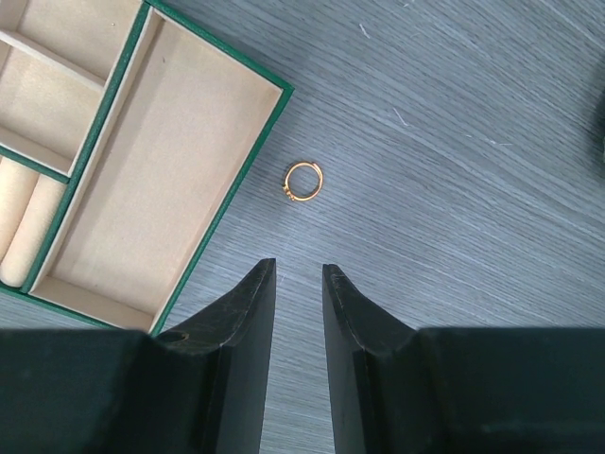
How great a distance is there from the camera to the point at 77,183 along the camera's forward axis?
0.17 metres

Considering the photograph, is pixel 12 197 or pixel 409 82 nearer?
pixel 12 197

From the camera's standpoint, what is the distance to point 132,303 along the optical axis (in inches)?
8.33

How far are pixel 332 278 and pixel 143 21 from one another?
0.13 m

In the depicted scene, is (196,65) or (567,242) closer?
(196,65)

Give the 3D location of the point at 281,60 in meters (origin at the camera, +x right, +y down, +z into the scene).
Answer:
(-0.011, -0.082, 0.182)

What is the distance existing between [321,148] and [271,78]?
1.97 inches

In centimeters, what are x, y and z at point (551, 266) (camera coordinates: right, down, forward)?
(17.0, 2.7, 25.2)

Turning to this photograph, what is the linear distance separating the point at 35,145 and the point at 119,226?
0.173ft

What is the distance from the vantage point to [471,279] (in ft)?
0.81

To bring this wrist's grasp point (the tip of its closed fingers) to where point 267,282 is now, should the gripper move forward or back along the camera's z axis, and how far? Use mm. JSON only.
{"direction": "back", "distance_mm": 28}

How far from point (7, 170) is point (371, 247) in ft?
0.62

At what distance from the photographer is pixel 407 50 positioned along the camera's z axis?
0.19m

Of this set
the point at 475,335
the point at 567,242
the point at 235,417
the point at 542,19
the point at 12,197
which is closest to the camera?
the point at 475,335

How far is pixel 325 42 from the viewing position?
0.18 meters

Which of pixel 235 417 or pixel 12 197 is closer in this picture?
pixel 235 417

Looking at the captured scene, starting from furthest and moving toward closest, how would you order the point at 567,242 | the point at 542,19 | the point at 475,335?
the point at 567,242 → the point at 542,19 → the point at 475,335

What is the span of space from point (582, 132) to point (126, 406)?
0.27 meters

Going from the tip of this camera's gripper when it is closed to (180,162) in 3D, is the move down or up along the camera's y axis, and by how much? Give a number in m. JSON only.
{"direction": "up", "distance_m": 0.051}

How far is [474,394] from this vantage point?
0.102 ft

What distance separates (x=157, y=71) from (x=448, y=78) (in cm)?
14.8

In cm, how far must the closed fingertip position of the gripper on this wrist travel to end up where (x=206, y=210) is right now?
7.5

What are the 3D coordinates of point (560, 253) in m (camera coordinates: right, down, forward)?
(0.174, 0.018, 0.249)

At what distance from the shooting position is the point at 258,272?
0.13 metres

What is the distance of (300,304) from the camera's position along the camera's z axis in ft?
0.76

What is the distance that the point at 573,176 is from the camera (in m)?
0.23

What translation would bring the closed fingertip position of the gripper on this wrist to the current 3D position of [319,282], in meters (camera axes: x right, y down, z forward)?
(0.013, 0.016, 0.080)
